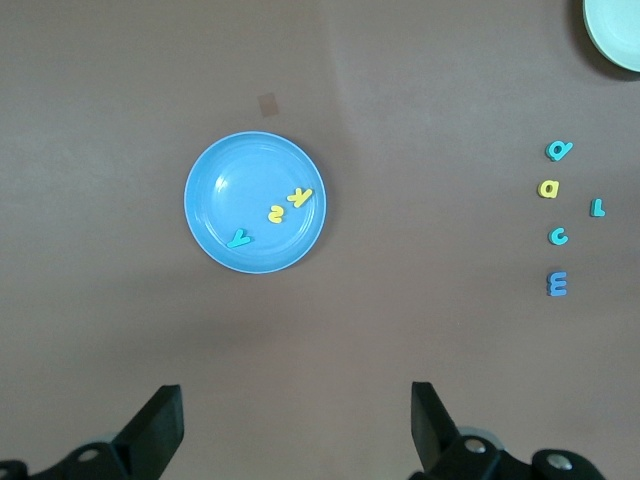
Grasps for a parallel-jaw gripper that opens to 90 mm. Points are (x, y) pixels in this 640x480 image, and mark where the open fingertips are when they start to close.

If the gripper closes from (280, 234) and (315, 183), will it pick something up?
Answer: No

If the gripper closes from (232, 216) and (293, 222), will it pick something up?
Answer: No

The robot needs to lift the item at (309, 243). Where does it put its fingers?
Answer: [[266, 205], [328, 212]]

